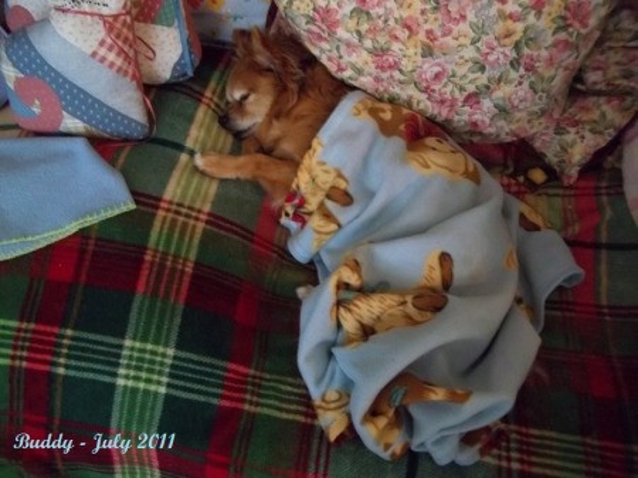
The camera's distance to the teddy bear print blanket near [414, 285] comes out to 1.18 meters.
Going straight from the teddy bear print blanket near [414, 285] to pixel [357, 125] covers 0.24 meters.
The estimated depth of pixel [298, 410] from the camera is 1.15 meters.
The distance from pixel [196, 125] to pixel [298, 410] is 0.44 meters.
